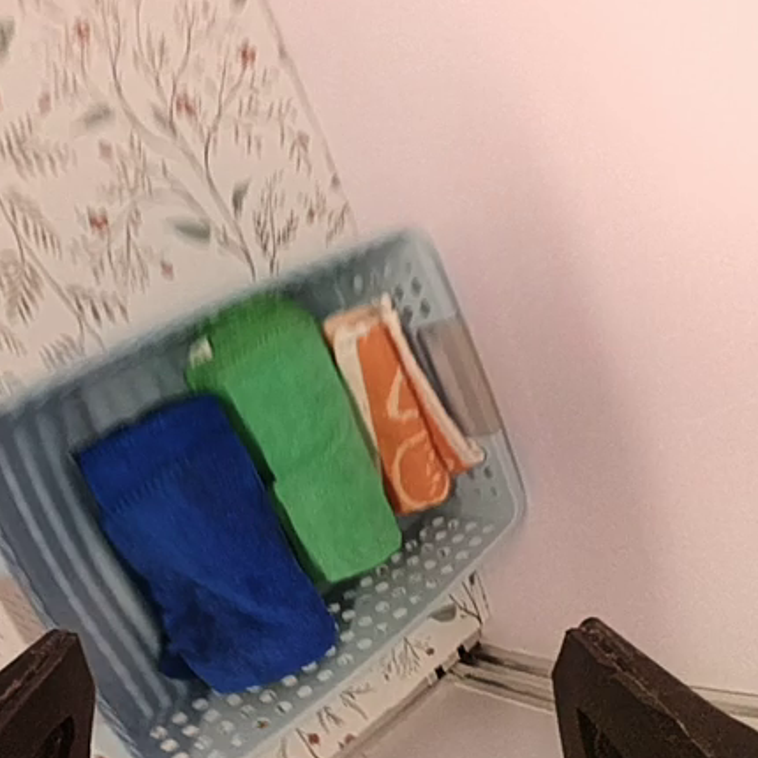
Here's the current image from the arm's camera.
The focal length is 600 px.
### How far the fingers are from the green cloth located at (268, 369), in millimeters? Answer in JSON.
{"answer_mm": 228}

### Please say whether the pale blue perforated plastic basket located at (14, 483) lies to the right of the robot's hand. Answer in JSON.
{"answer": false}

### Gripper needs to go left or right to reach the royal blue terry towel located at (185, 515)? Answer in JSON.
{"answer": "left"}

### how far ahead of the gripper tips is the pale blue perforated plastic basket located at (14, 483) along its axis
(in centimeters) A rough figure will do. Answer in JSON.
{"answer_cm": 16}

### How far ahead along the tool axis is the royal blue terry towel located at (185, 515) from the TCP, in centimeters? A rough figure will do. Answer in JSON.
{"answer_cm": 15}

